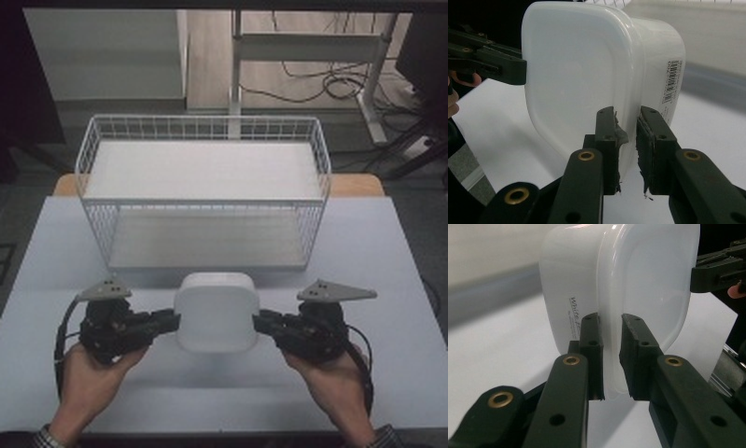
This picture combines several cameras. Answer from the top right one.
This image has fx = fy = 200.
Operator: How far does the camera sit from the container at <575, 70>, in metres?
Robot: approximately 0.153 m
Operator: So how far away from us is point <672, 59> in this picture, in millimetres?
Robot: approximately 133 mm
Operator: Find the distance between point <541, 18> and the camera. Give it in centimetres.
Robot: approximately 16.5 cm
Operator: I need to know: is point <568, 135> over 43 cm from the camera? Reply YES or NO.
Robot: NO
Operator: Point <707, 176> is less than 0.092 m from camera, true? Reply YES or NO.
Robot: YES
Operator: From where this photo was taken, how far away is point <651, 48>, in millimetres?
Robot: approximately 113 mm
